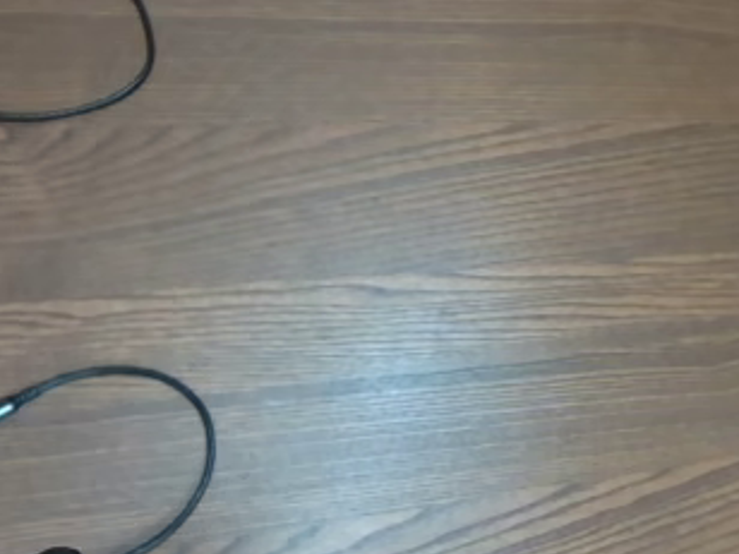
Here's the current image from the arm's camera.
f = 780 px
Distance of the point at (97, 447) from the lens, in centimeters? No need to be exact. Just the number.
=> 49
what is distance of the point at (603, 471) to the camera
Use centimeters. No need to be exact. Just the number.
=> 53
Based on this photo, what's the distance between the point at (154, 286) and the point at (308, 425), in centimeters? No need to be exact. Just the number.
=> 14
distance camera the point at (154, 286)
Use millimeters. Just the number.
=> 533
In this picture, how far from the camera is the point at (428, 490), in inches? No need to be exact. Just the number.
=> 20
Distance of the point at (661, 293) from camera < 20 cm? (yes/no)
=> No
